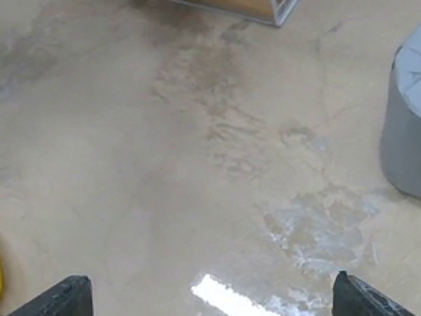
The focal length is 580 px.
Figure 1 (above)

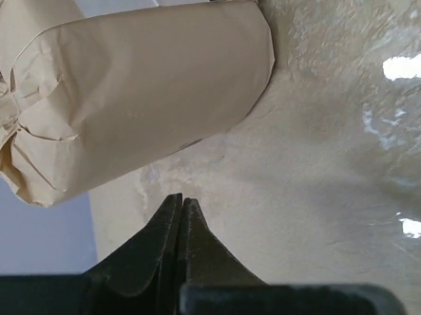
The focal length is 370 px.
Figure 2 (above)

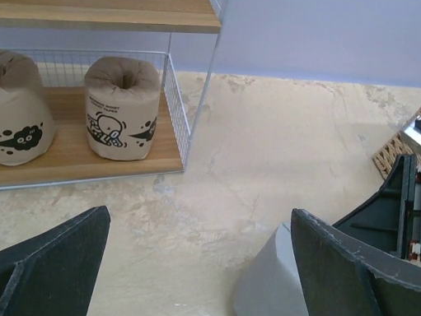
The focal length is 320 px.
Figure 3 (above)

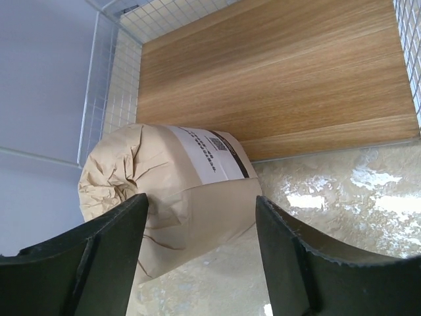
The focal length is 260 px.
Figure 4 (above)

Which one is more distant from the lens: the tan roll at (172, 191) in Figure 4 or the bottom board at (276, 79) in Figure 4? The bottom board.
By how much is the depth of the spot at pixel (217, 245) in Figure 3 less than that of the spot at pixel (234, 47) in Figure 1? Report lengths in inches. 5.5 inches.
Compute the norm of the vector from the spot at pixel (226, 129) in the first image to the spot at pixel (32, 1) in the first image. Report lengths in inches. About 12.6 inches.
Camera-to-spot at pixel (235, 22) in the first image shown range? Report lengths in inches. About 23.6 inches.
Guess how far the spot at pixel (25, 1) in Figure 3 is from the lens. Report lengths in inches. About 10.8 inches.
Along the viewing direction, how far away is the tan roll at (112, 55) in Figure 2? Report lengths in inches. About 4.7 inches.
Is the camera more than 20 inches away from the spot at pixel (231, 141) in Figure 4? No.
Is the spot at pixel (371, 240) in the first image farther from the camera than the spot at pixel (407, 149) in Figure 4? Yes.
